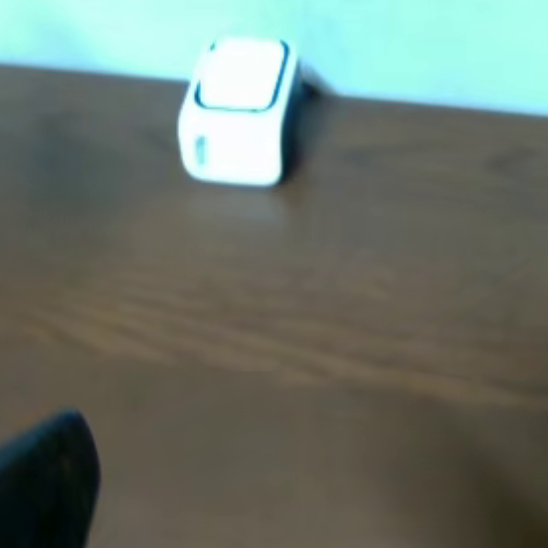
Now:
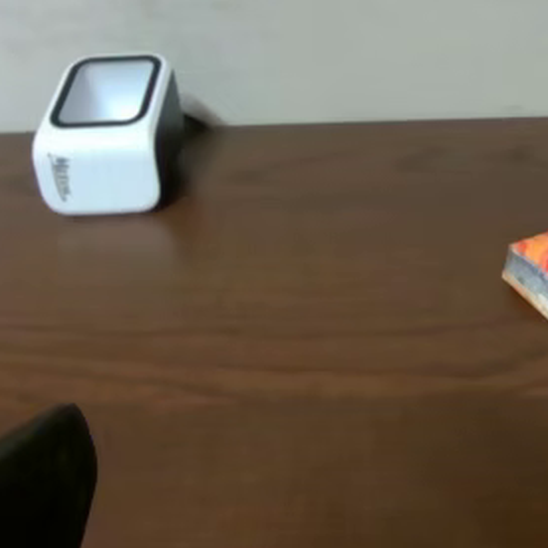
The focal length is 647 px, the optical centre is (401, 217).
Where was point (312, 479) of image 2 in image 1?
[394, 462]
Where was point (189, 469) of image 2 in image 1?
[303, 438]
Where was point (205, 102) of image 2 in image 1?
[322, 72]
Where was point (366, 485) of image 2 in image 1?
[434, 475]
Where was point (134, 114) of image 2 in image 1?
[265, 102]
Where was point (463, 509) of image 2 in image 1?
[505, 507]
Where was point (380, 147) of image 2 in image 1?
[474, 141]
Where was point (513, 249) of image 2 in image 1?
out of view
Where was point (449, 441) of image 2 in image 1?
[502, 449]
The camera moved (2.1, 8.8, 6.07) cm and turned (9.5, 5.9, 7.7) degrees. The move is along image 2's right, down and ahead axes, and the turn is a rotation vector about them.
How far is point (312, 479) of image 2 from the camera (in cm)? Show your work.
Match in image 1: (394, 462)
Lens distortion: small
Corrected for the turn = (394, 462) rotated by (-9.5, -5.9, -7.7) degrees = (367, 598)
Shift in y = 598 − 479 = 119 px
Pixels from centre = 598 − 217 = 381 px
Depth = (focal length × move down − pixels from centre × move ahead) ÷ shift = (647 × 8.8 − 381 × 6.07) ÷ 119 = (5693.6 − 2312.67) ÷ 119 = 3380.93 ÷ 119 = 28.4 cm
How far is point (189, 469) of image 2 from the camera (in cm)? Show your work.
Match in image 1: (303, 438)
Lens distortion: small
Corrected for the turn = (303, 438) rotated by (-9.5, -5.9, -7.7) degrees = (265, 589)
Shift in y = 589 − 469 = 120 px
Pixels from centre = 589 − 217 = 372 px
Depth = (focal length × move down − pixels from centre × move ahead) ÷ shift = (647 × 8.8 − 372 × 6.07) ÷ 120 = (5693.6 − 2258.04) ÷ 120 = 3435.56 ÷ 120 = 28.6 cm
